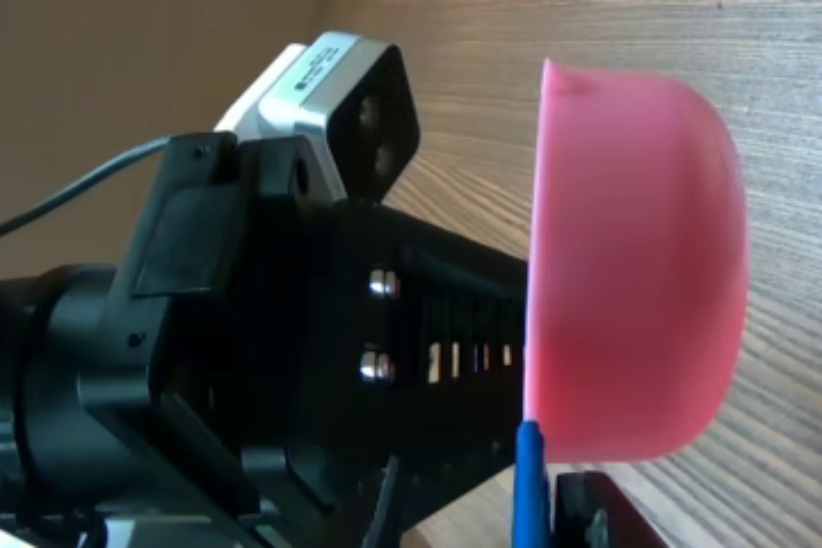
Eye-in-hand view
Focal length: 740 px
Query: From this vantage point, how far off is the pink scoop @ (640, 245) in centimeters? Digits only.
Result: 11.1
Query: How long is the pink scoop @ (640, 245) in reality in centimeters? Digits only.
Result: 6.4
